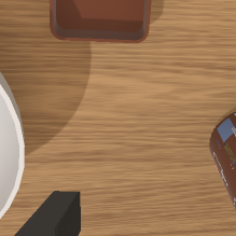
**Question:** What is the distance between the camera and the spot at pixel (61, 78)?
**Answer:** approx. 30.8 cm

**Question:** Estimate, in the real 3D scene, the distance from the spot at pixel (61, 78) to the spot at pixel (45, 10).
**Answer:** approx. 5.5 cm

**Question:** How far into the scene is the spot at pixel (3, 101), counting from the camera?
**Answer:** approx. 28.2 cm

**Question:** which is nearer, the spot at pixel (112, 223) or the spot at pixel (136, 9)
**Answer:** the spot at pixel (136, 9)

**Question:** depth from camera for the spot at pixel (45, 10)
**Answer:** approx. 28.0 cm

**Question:** Give me the range from the camera to the spot at pixel (93, 107).
**Answer:** approx. 32.2 cm

**Question:** Measure how far the spot at pixel (3, 101) and the spot at pixel (112, 223) are from each other.
**Answer:** approx. 17.1 cm

